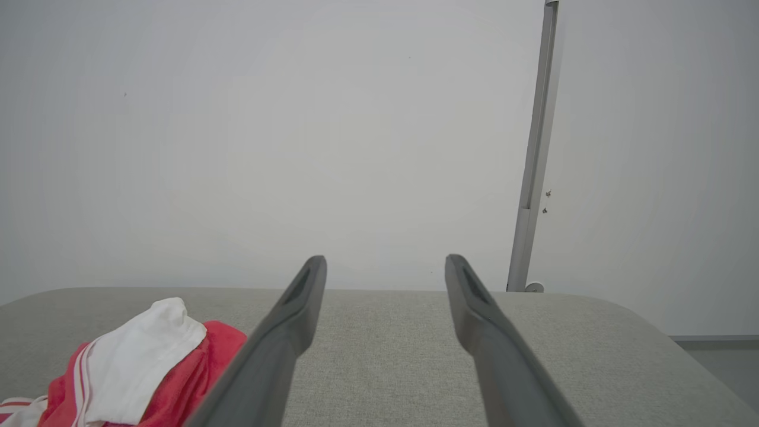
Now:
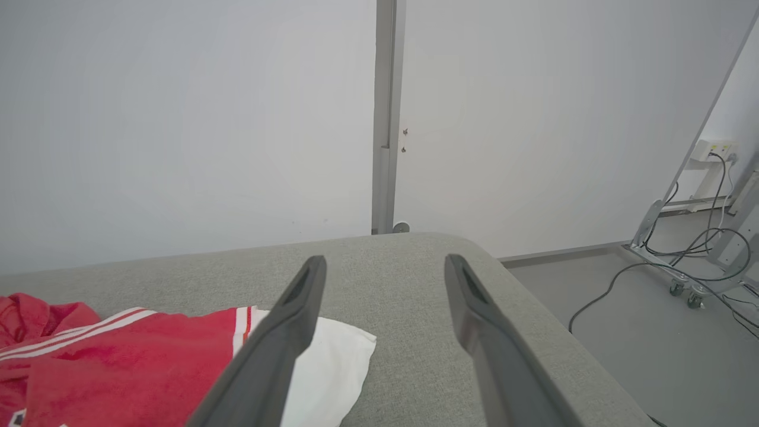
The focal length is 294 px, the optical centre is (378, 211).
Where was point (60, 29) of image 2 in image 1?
[290, 112]
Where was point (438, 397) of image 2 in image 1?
out of view
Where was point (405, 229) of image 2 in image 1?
[539, 289]
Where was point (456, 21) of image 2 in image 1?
[608, 89]
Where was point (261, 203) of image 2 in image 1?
[407, 251]
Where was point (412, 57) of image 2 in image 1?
[559, 124]
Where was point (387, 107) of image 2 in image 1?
[530, 169]
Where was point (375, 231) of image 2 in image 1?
[509, 290]
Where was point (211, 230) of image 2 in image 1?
[363, 270]
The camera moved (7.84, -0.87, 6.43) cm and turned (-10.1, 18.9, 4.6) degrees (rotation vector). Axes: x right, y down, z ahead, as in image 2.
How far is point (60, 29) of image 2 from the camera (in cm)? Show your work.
Same point in image 1: (290, 112)
Lens distortion: too large to triangulate
Depth: about 35.8 cm
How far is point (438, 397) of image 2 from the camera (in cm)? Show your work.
Same point in image 1: out of view, so can't triangulate
Depth: about 23.7 cm
